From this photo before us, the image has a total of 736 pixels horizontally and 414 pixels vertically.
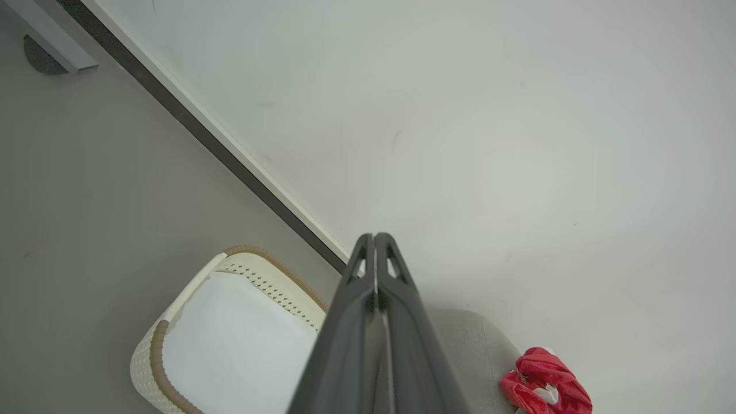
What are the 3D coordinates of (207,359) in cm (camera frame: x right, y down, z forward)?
(-23.0, 20.1, 39.5)

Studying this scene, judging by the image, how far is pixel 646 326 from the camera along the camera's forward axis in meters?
0.795

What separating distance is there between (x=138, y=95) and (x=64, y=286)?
403mm

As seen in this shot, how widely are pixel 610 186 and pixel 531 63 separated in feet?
1.046

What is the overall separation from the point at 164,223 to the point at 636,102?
86.9cm

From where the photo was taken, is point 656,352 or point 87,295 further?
point 656,352

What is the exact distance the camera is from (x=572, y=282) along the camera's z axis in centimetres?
73.5

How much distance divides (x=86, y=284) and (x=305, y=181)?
0.420m

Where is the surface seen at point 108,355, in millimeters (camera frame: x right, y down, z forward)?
(-342, 180, 352)

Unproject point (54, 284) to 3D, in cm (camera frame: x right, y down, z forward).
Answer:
(-40.5, 8.5, 34.1)

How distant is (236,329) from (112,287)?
18.5 cm

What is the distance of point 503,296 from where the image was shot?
804mm

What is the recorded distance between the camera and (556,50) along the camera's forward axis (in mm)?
454

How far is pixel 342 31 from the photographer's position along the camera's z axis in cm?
47.9

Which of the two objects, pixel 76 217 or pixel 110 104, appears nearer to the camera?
pixel 76 217

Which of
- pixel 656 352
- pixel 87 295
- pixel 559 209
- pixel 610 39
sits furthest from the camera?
pixel 656 352

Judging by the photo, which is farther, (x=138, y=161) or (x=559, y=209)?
(x=559, y=209)

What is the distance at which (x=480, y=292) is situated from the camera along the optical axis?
806 millimetres

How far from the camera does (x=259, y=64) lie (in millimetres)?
527

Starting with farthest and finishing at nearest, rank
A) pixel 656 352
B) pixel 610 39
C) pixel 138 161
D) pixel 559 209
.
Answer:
pixel 656 352 > pixel 559 209 > pixel 138 161 > pixel 610 39

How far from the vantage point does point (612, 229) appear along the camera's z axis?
631 mm

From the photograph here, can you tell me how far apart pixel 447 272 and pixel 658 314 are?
624 mm

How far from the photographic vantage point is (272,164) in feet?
2.124
